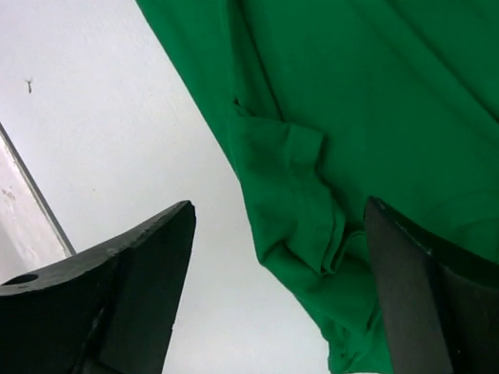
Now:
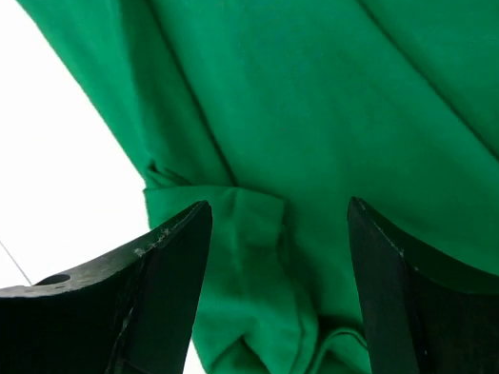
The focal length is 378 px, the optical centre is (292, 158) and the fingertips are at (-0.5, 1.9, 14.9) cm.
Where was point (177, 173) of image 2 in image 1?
[250, 109]
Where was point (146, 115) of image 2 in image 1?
[236, 65]
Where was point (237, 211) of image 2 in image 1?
[290, 139]
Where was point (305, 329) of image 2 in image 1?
[336, 222]
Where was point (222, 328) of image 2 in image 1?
[273, 223]
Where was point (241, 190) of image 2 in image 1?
[293, 125]
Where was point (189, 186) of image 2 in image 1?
[258, 114]
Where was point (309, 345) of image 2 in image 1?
[338, 234]
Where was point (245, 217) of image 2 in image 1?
[295, 143]
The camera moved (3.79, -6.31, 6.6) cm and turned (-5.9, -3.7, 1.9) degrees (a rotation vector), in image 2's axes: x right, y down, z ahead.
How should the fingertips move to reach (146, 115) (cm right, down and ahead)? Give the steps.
In image 1: (236, 65)
Lens distortion: small
Without the rotation = (236, 65) rotated by (5.9, 3.7, -1.9) degrees = (256, 25)
Shift in x = 256 − 146 = 110 px
Pixels from centre = 256 − 292 = -36 px
Depth = (focal length × move right − pixels from centre × move ahead) ÷ shift = (378 × 3.79 − (-36) × 6.6) ÷ 110 = (1432.62 − (-237.6)) ÷ 110 = 1670.22 ÷ 110 = 15.2 cm
Right of the camera = (x − centre x) × depth ÷ focal length = (146 − 292) × 15.2 ÷ 378 = -5.9 cm
Down from the camera = (y − centre y) × depth ÷ focal length = (115 − 158) × 15.2 ÷ 378 = -1.7 cm
Offset = (right, down, depth) − fingertips = (-5.9, -1.7, 15.2) − (-0.5, 1.9, 14.9) = (-5.4, -3.6, 0.3) cm
Would closing now pinch that exact spot? no
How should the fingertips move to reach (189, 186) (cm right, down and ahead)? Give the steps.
In image 1: (258, 114)
Lens distortion: small
Without the rotation = (258, 114) rotated by (5.9, 3.7, -1.9) degrees = (280, 75)
Shift in y = 75 − 186 = -111 px
Pixels from centre = 75 − 158 = -83 px
Depth = (focal length × move down − pixels from centre × move ahead) ÷ shift = (378 × (-6.31) − (-83) × 6.6) ÷ (-111) = (-2385.18 − (-547.8)) ÷ (-111) = -1837.38 ÷ (-111) = 16.6 cm
Right of the camera = (x − centre x) × depth ÷ focal length = (189 − 292) × 16.6 ÷ 378 = -4.5 cm
Down from the camera = (y − centre y) × depth ÷ focal length = (186 − 158) × 16.6 ÷ 378 = 1.2 cm
Offset = (right, down, depth) − fingertips = (-4.5, 1.2, 16.6) − (-0.5, 1.9, 14.9) = (-4.0, -0.7, 1.7) cm
Would closing now pinch that exact spot? no
